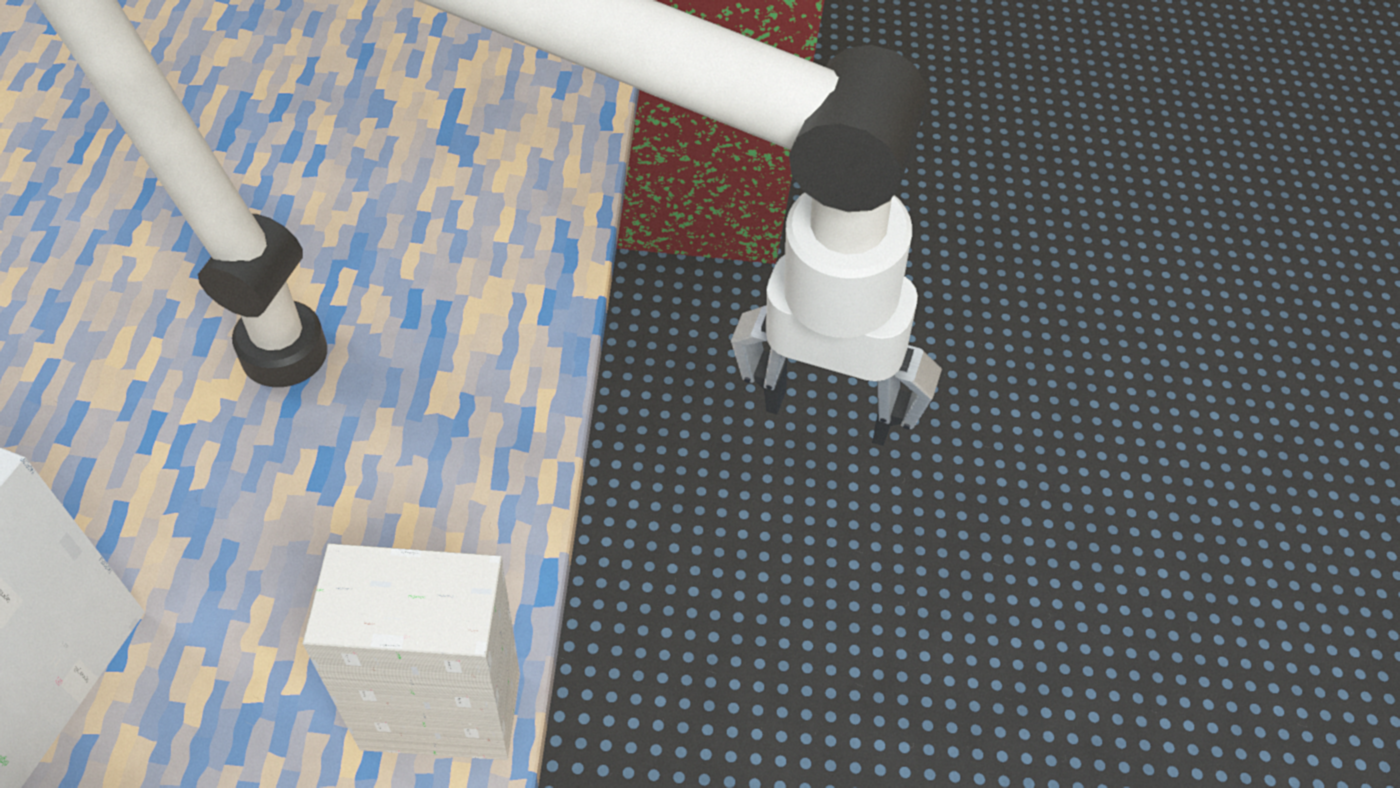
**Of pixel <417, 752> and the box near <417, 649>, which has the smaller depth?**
I'd say the box near <417, 649>.

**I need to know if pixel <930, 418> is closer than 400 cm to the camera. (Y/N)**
Y

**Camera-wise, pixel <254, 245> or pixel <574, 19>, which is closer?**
Pixel <574, 19> is closest.

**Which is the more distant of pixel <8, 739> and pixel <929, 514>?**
It's pixel <929, 514>.

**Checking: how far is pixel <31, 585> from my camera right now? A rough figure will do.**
70 cm or so.

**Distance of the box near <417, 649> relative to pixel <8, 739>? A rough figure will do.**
That's roughly 30 cm.

